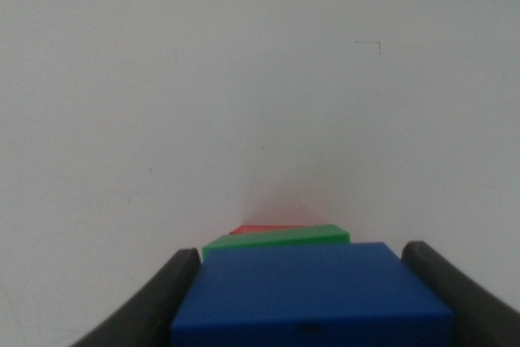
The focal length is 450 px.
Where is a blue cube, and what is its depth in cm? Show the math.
Position in the image: (331, 295)
Endpoints: (186, 296), (433, 294)
Size in pixels = √((433 − 186)² + (296 − 294)²) = 247 px
Actual size ≈ 5.4 cm
Depth = focal length × actual size / size in pixels = 450 × 5.4 / 247 = 9.8 cm
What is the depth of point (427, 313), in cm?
9.1
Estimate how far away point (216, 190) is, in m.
0.249
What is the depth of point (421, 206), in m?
0.255
